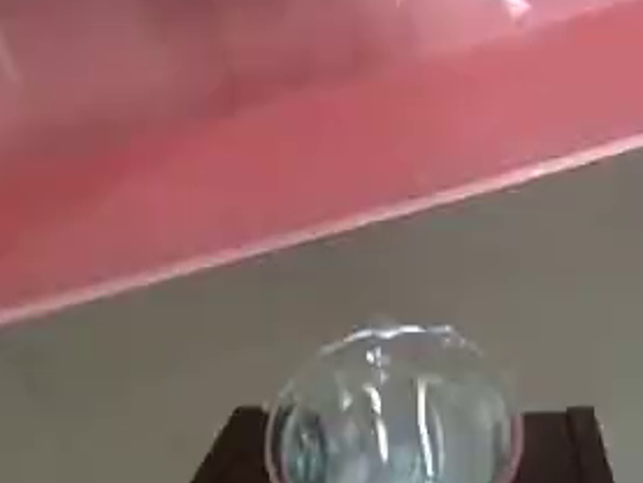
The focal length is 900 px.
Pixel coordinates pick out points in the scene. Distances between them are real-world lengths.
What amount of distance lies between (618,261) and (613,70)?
0.417 feet

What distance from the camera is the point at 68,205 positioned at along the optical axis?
330mm

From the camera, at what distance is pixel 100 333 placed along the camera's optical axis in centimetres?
41.2

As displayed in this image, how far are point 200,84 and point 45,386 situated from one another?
6.39 inches

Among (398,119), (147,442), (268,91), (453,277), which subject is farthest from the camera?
(147,442)

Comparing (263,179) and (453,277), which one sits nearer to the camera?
(263,179)

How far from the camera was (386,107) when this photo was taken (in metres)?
0.322

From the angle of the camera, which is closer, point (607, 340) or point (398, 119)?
point (398, 119)

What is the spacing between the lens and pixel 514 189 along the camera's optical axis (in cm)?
37.3

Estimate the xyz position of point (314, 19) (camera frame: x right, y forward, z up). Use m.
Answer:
(-0.002, 0.336, 0.083)

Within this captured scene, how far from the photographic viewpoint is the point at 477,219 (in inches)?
15.01

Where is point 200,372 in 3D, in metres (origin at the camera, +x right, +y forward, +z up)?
(-0.052, 0.422, -0.058)

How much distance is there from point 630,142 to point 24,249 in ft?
0.647

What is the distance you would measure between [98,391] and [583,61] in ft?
0.854

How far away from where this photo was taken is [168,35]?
34.1 centimetres

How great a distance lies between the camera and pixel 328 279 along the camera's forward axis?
1.303 feet

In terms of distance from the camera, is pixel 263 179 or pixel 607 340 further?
pixel 607 340

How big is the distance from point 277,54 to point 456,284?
13.0cm

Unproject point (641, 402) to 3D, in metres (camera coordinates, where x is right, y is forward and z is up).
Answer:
(0.157, 0.431, -0.080)

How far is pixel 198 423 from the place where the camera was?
1.433 feet

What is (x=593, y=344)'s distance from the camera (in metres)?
0.413

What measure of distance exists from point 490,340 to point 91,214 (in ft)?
0.616

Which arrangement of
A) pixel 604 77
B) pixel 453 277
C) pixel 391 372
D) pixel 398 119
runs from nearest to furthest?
1. pixel 391 372
2. pixel 604 77
3. pixel 398 119
4. pixel 453 277
